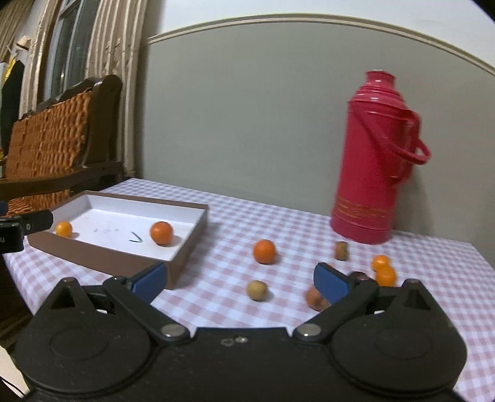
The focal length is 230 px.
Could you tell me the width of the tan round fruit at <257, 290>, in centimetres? ~2.7 centimetres
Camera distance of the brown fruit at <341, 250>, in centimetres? ~36.8 centimetres
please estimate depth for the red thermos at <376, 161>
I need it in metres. ~0.386 metres
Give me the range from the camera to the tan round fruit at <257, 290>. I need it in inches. ~10.5 inches
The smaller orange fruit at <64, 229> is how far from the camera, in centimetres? ~33.4 centimetres
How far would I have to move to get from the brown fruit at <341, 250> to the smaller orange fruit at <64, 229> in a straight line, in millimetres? ~505 millimetres
